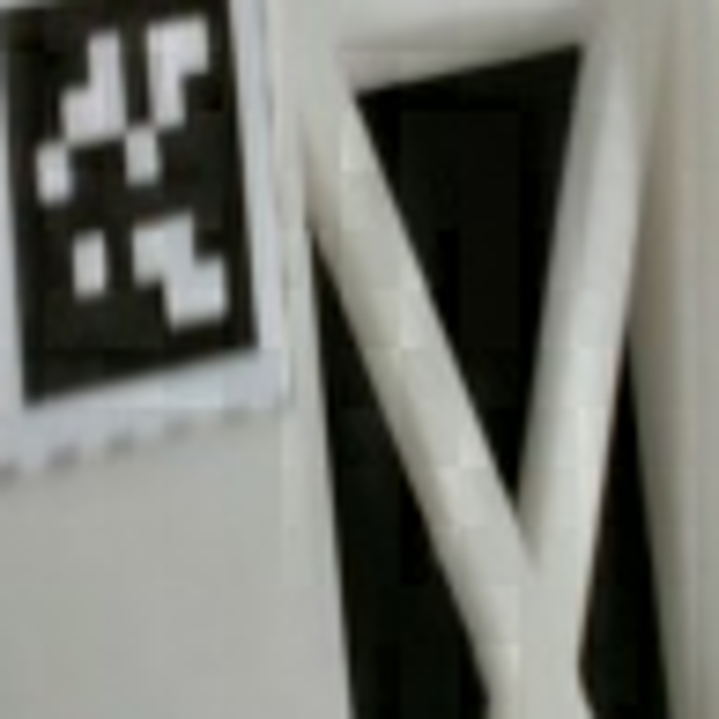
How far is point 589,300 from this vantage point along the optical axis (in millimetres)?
110

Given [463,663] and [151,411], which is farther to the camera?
[463,663]

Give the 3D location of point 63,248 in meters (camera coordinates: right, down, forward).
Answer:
(-0.024, -0.005, 0.094)

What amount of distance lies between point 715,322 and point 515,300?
0.084 ft

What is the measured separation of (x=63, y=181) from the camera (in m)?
0.094

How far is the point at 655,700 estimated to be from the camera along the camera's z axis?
128mm

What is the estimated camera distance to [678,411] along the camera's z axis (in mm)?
119

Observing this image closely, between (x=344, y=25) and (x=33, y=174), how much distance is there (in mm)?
30

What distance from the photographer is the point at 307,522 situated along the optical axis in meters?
0.094

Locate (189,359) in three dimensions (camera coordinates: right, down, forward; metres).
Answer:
(-0.014, 0.000, 0.094)

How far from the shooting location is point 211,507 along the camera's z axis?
9.3 centimetres

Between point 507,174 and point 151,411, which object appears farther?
point 507,174

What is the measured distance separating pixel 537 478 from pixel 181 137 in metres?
0.038

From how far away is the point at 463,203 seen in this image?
13.1 centimetres

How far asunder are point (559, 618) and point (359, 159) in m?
0.030

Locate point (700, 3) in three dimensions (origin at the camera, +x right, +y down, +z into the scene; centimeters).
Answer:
(3.2, -1.9, 11.0)

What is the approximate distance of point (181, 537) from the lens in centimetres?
9.3

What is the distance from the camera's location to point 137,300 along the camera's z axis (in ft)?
0.309

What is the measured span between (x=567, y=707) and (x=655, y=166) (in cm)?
3.3

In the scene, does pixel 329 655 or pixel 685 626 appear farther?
pixel 685 626
